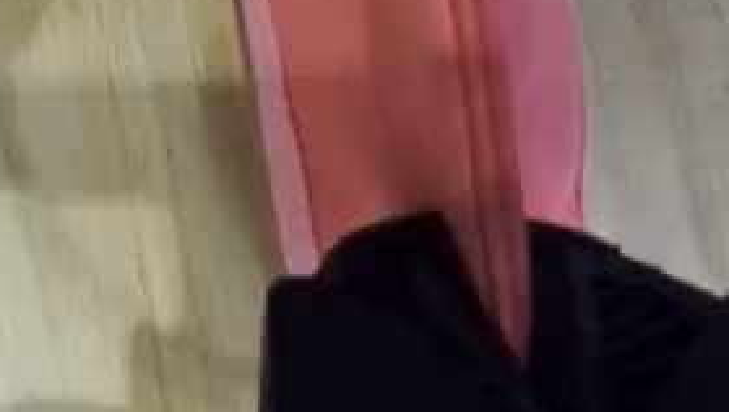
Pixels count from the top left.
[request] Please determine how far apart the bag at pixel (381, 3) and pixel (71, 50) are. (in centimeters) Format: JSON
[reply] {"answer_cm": 10.7}
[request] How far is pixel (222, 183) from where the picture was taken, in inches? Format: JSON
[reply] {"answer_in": 10.4}
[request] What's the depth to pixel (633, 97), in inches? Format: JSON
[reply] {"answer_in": 11.1}
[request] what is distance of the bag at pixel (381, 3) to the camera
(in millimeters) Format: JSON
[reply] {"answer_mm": 196}
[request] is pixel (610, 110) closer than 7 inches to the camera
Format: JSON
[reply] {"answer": false}
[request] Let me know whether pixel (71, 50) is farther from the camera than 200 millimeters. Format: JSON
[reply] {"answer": true}
